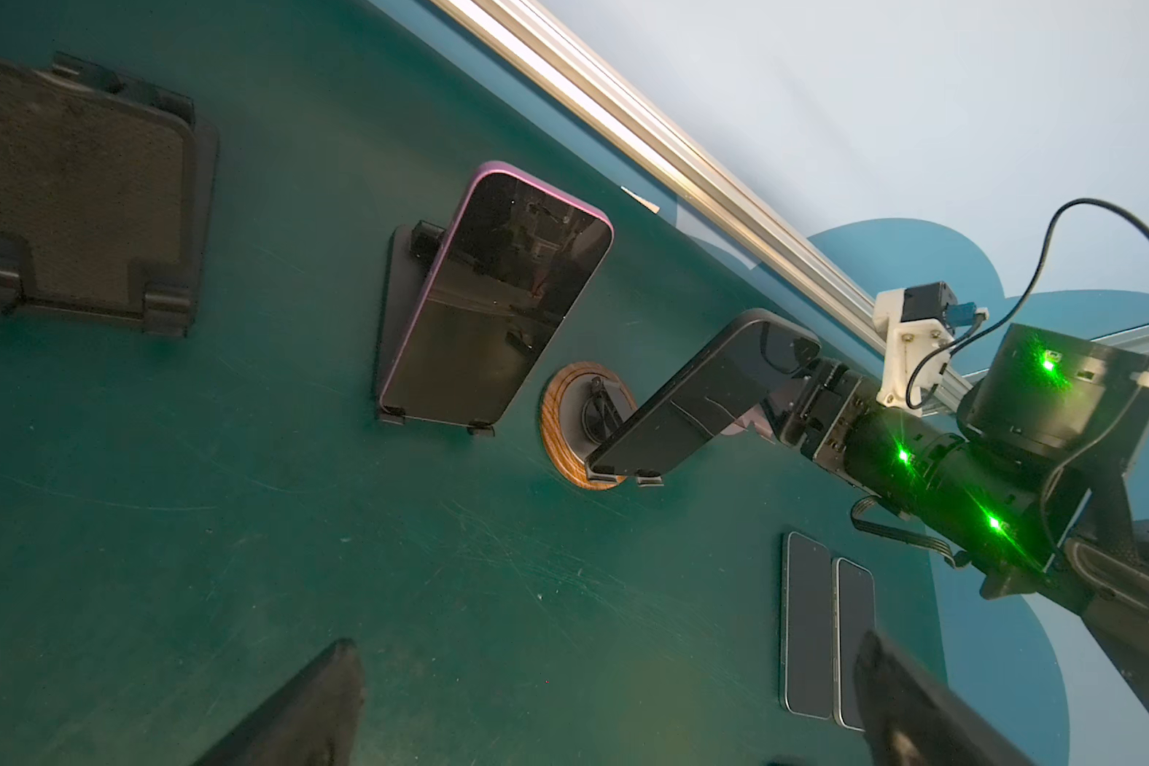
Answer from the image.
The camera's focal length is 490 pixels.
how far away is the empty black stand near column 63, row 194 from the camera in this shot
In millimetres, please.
About 179 mm
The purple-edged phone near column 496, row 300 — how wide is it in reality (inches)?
About 2.7 in
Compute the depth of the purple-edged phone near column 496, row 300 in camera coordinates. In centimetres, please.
About 23.8 cm
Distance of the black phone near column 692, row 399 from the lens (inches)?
About 10.9 in
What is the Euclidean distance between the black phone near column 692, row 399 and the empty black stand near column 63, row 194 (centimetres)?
About 27.6 cm
